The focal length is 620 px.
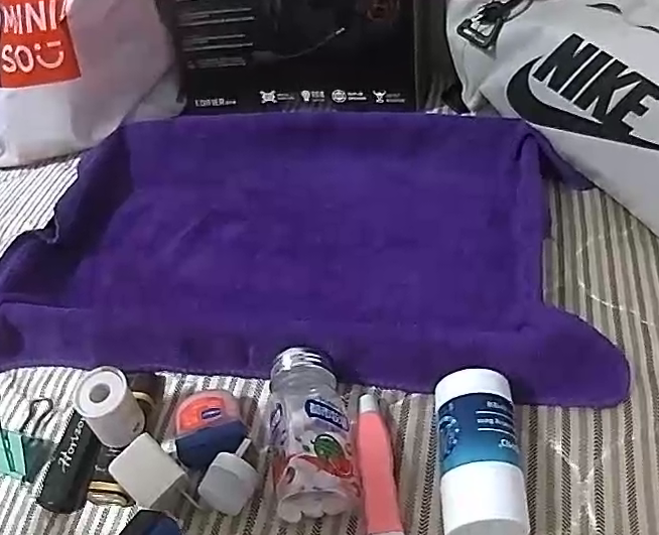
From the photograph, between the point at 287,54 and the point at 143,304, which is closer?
the point at 143,304

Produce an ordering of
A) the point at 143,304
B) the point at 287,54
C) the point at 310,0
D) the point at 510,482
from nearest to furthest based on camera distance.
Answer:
the point at 510,482 → the point at 143,304 → the point at 310,0 → the point at 287,54

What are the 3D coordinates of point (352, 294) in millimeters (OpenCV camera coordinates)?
(13, 16, 356)

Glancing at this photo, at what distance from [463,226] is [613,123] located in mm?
115

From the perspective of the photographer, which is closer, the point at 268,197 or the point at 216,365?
the point at 216,365

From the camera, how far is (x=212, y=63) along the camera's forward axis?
1.683ft

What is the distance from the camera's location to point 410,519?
25.6cm

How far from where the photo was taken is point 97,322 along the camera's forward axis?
333 mm

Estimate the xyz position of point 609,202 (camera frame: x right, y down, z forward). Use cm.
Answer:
(18.9, -4.9, 39.3)

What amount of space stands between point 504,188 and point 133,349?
0.26 meters

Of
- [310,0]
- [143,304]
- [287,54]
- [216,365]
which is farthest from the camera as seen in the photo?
[287,54]

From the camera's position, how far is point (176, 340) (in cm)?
32.5

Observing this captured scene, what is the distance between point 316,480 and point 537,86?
11.29 inches

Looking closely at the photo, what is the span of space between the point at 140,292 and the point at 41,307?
0.220ft

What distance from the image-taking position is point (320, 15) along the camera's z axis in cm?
46.3

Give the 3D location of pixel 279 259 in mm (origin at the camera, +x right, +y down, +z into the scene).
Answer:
(-31, -5, 387)

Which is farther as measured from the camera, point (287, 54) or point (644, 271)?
point (287, 54)

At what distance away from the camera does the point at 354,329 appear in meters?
0.29

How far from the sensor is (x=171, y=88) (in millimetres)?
541

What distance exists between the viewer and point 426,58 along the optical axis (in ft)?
1.60

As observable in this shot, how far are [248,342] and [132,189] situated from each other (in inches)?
8.69

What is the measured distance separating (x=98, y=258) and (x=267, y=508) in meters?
0.23

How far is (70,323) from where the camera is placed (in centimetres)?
34.0
